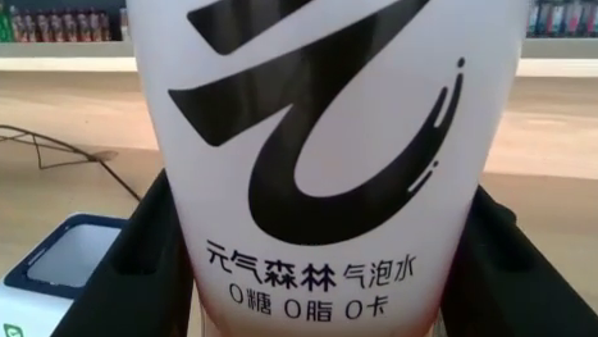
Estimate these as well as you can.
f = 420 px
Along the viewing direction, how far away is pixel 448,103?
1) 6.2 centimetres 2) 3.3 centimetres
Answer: 1) 6.2 centimetres
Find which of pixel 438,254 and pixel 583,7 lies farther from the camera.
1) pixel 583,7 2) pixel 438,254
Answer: 1) pixel 583,7
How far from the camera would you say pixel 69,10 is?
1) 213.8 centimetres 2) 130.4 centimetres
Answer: 1) 213.8 centimetres
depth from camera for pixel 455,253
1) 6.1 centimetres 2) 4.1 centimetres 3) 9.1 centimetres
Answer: 3) 9.1 centimetres
